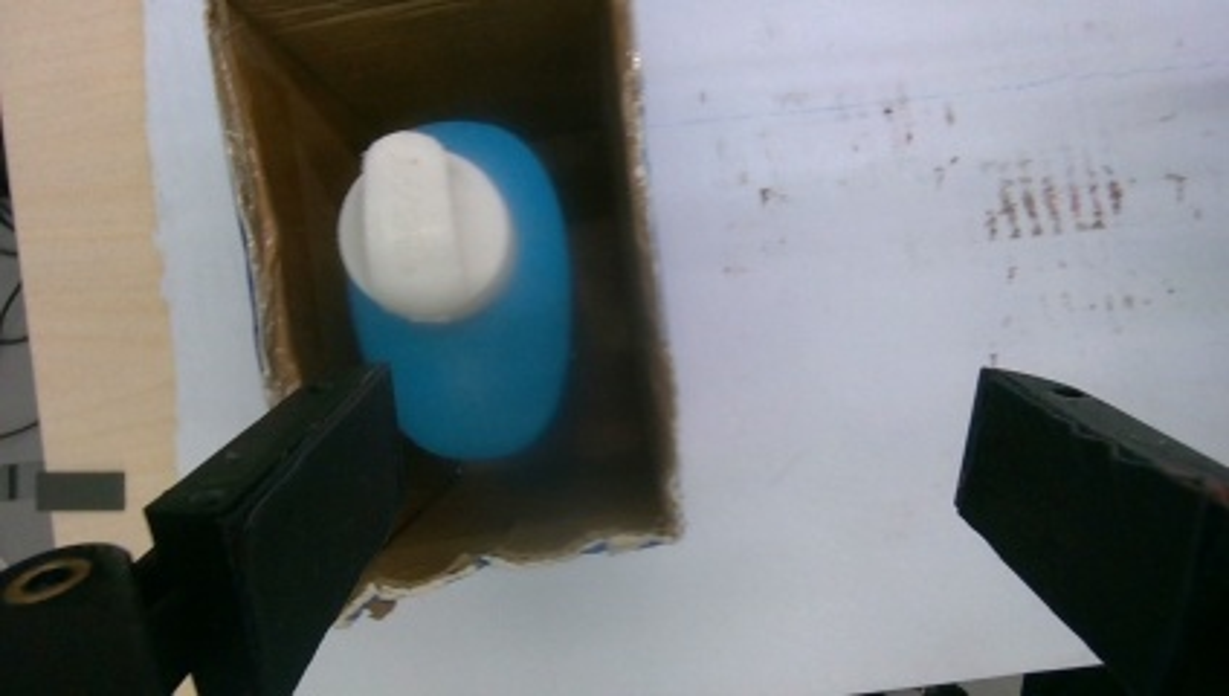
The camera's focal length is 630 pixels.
[request] Width of the white cap please. (in metres) Round it. Digits only.
[reply] 0.03
[request] The blue bottle is how far from the camera in metres? Round it. Digits only.
[reply] 0.14
[request] If I'm looking through this camera, how far away is the white cap in metres? Round it. Digits only.
[reply] 0.11
[request] How far does the blue bottle at (479, 323) sit from the white cap at (424, 221) in metres? Round it. Digits only.
[reply] 0.03
